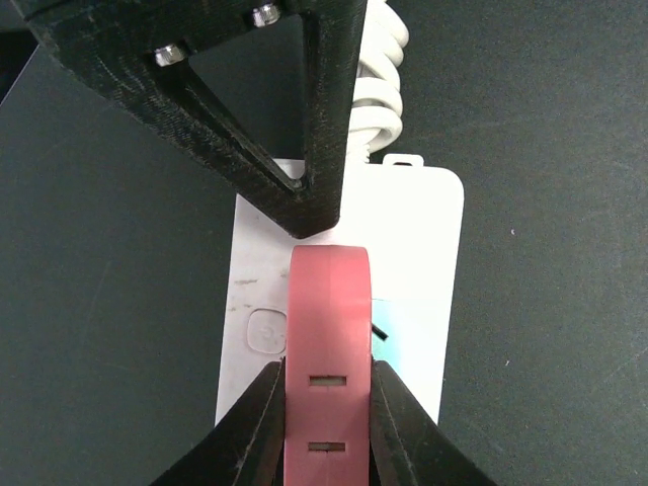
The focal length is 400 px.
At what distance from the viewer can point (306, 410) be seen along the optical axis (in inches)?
2.89

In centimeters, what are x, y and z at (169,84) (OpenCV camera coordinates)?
(-3.4, -3.5, 8.5)

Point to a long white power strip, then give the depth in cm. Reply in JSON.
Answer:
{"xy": [425, 253], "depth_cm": 12.5}

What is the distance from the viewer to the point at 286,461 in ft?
0.25

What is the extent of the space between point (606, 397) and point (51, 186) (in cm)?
26.8

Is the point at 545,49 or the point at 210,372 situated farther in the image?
the point at 210,372

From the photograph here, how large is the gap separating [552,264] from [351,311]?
0.10m

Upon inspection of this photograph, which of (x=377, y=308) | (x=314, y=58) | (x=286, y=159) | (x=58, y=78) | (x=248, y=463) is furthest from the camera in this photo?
(x=58, y=78)

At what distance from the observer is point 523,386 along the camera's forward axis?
0.14 metres

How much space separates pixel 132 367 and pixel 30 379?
0.07m

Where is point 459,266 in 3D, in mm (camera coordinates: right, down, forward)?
(50, 8, 149)

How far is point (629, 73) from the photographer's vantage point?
0.13 m

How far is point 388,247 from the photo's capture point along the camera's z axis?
0.419 ft

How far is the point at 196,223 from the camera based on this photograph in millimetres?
183

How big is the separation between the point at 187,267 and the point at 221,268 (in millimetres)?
18

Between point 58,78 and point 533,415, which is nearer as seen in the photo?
point 533,415

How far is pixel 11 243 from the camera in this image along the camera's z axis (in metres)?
0.22

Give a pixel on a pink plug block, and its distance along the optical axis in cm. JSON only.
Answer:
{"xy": [329, 334], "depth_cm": 7.5}

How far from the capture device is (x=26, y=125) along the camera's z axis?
21.6 centimetres
